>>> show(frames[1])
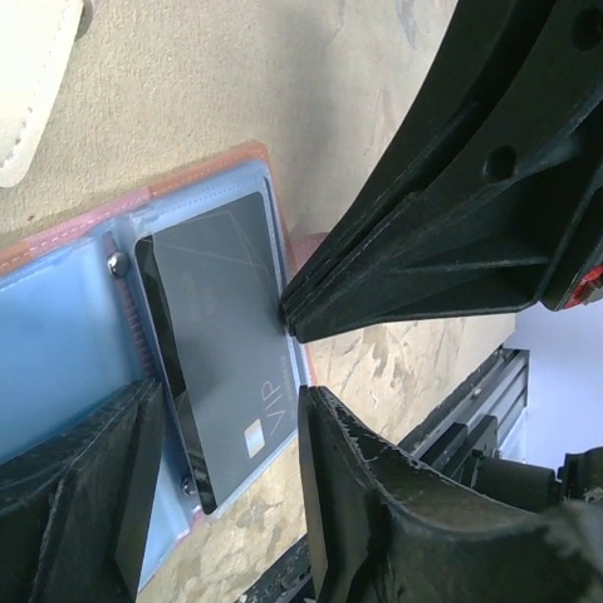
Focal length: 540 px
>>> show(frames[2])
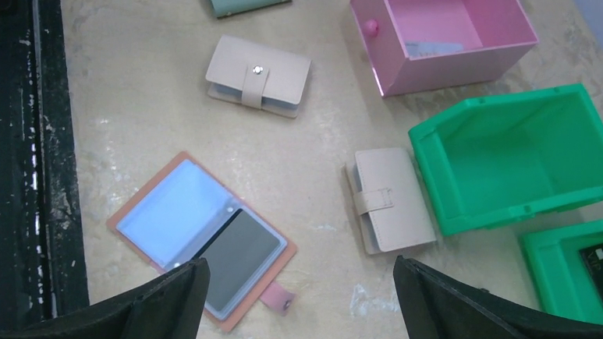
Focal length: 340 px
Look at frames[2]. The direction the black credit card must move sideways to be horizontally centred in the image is left.
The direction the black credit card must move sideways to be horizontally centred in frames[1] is right.
